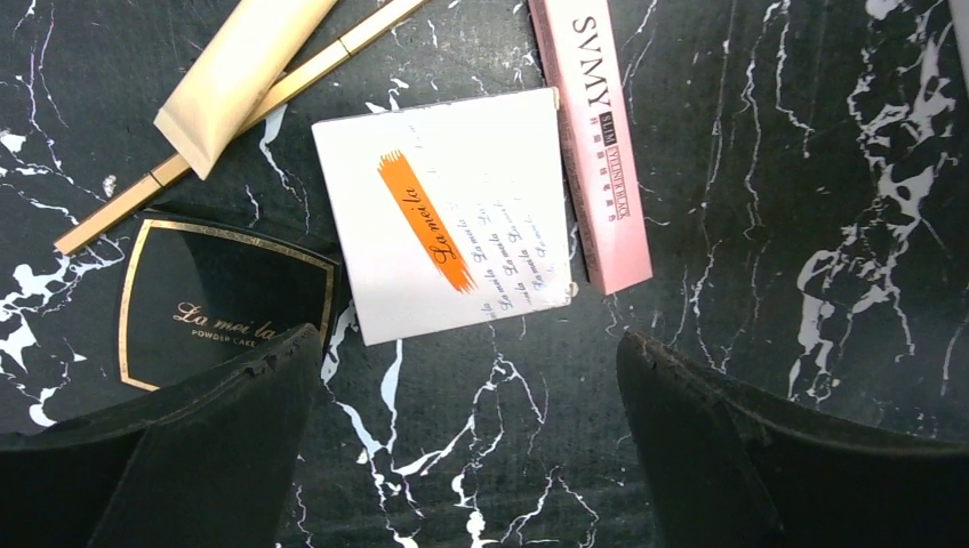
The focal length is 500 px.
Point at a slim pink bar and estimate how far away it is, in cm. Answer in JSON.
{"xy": [574, 23], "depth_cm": 15.5}
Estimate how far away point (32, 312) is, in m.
0.167
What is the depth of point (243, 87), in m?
0.146
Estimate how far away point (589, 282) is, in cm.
20.2
